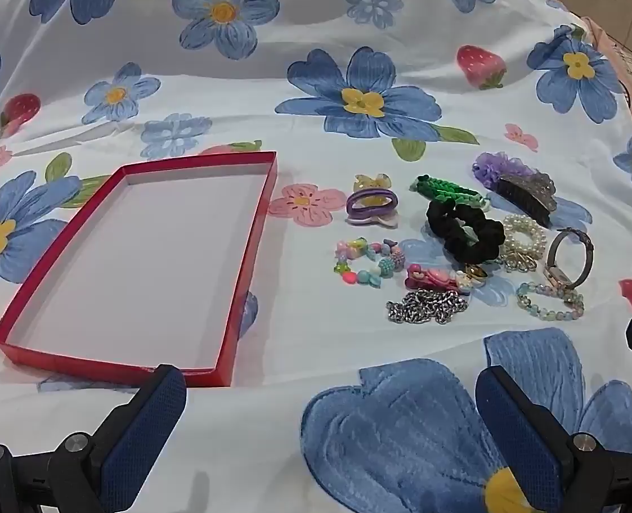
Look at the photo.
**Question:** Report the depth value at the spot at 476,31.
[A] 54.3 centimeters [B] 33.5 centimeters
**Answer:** A

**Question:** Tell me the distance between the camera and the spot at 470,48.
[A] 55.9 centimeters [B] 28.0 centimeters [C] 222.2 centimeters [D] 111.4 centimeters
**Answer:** A

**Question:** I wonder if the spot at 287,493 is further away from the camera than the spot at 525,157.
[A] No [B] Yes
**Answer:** A

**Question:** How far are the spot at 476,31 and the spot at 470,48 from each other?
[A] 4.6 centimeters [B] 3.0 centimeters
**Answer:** A

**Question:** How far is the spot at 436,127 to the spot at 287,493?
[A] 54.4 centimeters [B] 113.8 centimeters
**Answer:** A

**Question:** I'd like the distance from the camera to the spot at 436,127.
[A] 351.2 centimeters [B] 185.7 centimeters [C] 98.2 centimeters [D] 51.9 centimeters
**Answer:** D

